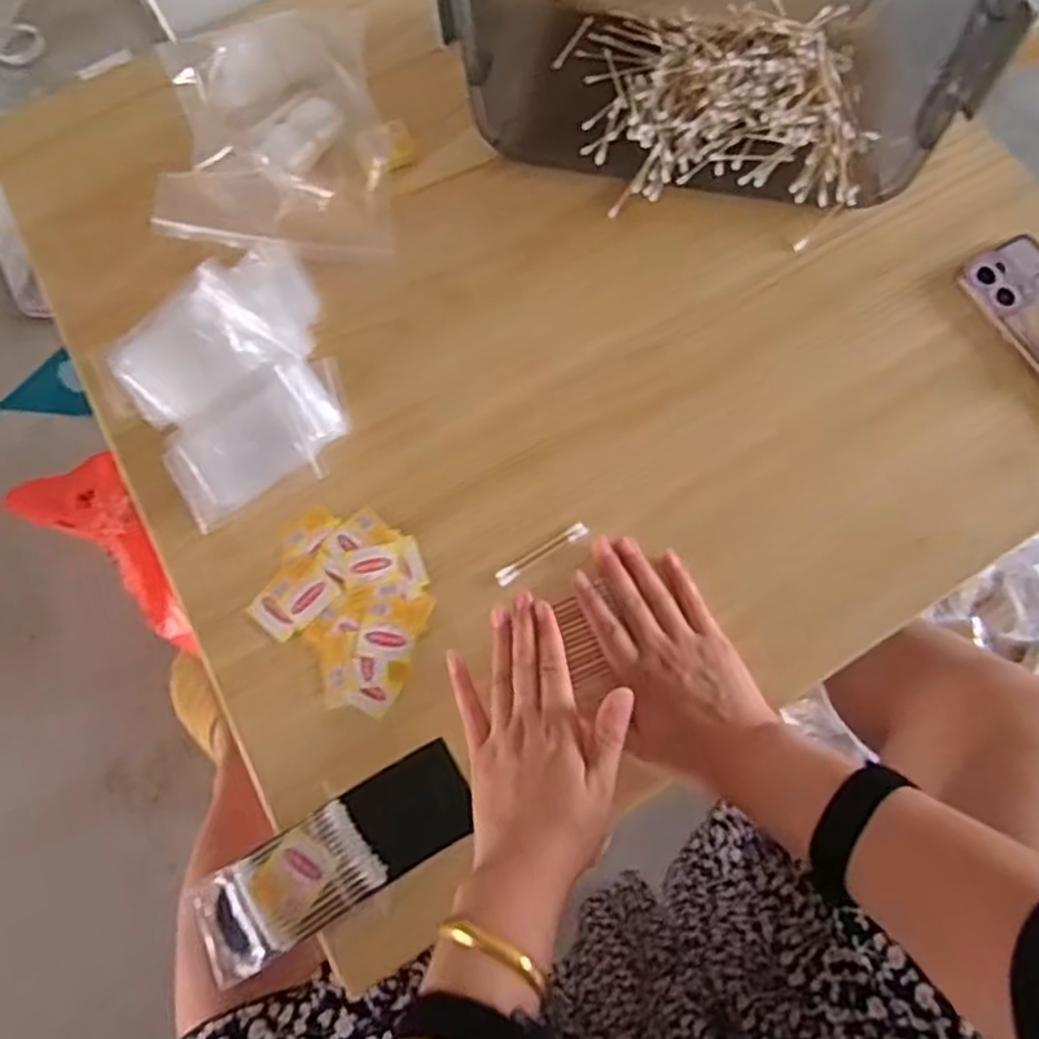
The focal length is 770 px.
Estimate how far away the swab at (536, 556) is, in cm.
55.9
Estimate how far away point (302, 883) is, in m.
0.482
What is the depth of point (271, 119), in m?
0.636
